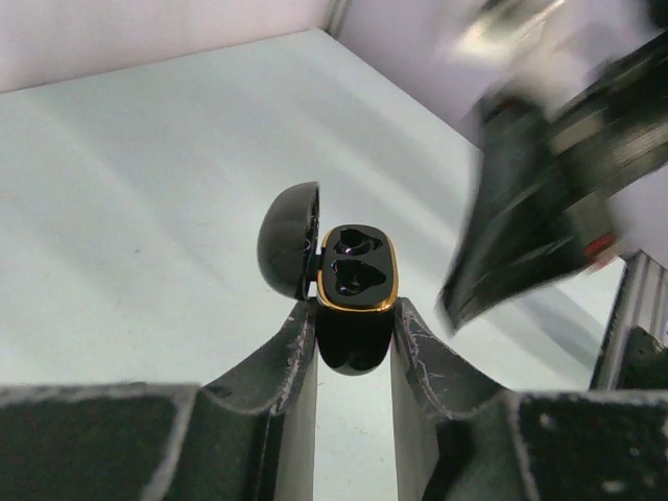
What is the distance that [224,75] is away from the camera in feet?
2.185

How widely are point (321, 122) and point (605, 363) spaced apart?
514 millimetres

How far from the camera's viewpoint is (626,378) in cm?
53.4

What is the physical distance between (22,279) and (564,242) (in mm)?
414

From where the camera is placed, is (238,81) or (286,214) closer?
(286,214)

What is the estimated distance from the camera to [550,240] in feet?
0.789

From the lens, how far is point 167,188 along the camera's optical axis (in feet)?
1.643

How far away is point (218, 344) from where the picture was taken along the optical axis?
407 mm

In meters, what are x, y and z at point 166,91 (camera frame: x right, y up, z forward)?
(-0.218, 0.208, 0.602)

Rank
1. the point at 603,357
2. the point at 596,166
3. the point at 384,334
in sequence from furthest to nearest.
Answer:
the point at 603,357, the point at 596,166, the point at 384,334

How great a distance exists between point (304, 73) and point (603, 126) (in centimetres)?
61.2

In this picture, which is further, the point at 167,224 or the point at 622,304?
the point at 622,304

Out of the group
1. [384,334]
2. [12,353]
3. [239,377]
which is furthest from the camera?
[12,353]

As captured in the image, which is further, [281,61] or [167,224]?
[281,61]

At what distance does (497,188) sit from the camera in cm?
23.7

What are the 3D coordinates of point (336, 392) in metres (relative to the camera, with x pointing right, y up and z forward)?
(0.001, -0.024, 0.076)

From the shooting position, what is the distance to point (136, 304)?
1.333 ft

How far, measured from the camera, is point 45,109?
0.513 metres

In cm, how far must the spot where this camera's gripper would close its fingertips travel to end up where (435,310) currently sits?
38.4

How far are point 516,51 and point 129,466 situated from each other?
8.67 inches

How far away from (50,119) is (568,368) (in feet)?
2.163

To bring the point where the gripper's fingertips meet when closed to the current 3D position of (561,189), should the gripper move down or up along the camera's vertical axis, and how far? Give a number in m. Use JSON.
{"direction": "up", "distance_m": 0.050}

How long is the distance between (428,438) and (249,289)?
1.412ft

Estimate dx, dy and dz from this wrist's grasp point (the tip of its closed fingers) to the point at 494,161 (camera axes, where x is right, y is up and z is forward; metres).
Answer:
(0.078, 0.067, 0.088)

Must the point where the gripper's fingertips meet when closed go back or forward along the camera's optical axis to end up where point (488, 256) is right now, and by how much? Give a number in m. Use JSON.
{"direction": "forward", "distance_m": 0.098}

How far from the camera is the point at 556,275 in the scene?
25.0 cm

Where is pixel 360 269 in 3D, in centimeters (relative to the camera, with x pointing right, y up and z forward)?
(0.8, -0.5, 12.7)
